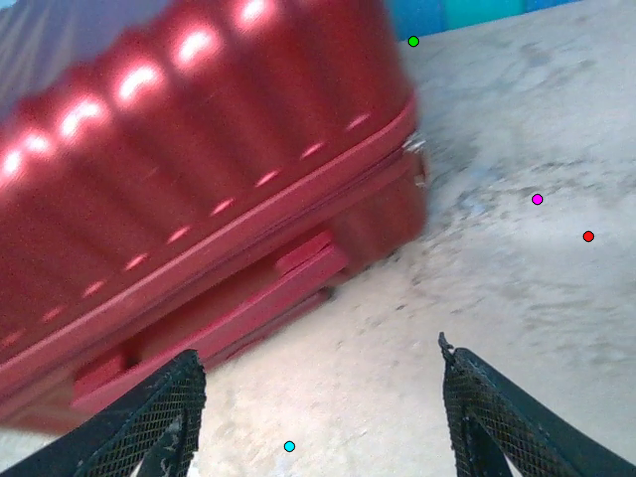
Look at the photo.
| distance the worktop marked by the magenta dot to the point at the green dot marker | 31.1 cm. |
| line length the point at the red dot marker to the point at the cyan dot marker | 28.1 cm. |
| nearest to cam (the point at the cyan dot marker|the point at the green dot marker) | The point at the cyan dot marker. |
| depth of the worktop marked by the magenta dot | 33.1 cm. |
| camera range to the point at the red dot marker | 29.8 cm. |
